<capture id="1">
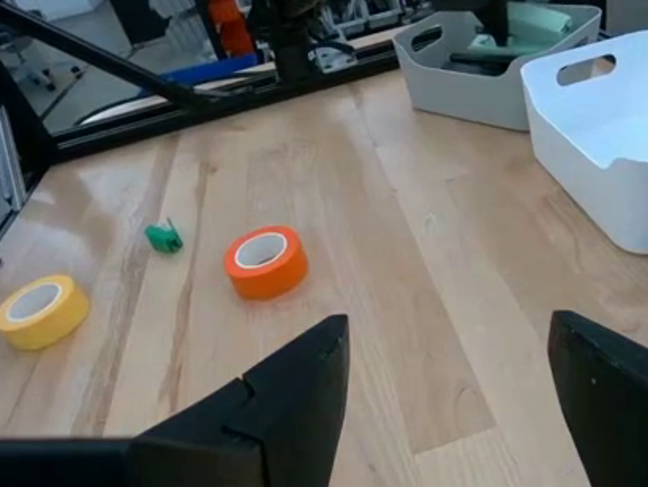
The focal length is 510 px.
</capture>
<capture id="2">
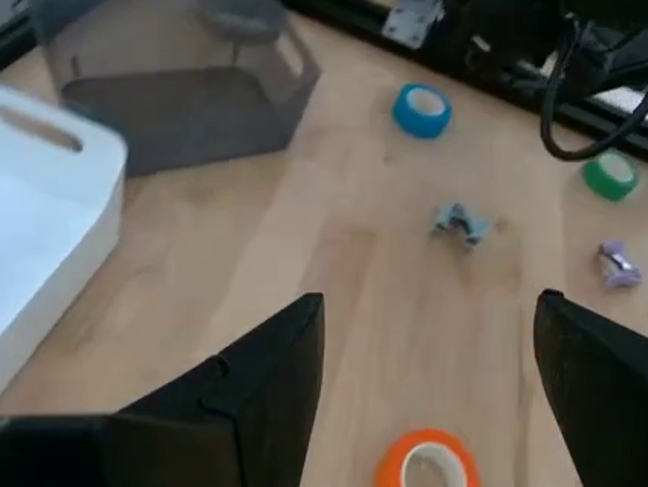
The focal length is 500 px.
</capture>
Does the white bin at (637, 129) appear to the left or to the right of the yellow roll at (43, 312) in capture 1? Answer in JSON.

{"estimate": "right"}

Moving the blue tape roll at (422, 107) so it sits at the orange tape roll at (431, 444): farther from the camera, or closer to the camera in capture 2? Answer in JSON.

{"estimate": "closer"}

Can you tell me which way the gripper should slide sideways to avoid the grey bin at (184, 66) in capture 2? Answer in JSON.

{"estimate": "right"}

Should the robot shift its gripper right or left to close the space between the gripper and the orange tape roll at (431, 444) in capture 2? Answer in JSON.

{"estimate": "right"}

